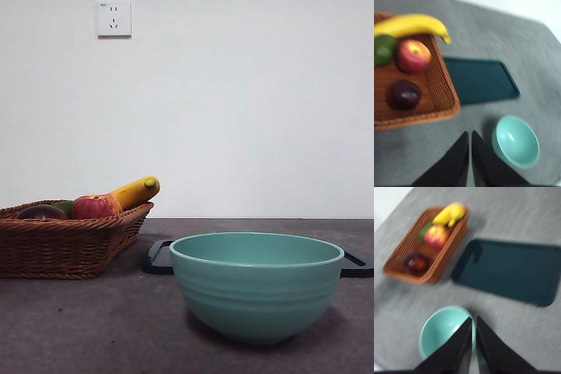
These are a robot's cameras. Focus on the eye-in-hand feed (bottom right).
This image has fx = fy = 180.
The gripper tips — how far from the dark tray @ [509, 271]?

32.4 cm

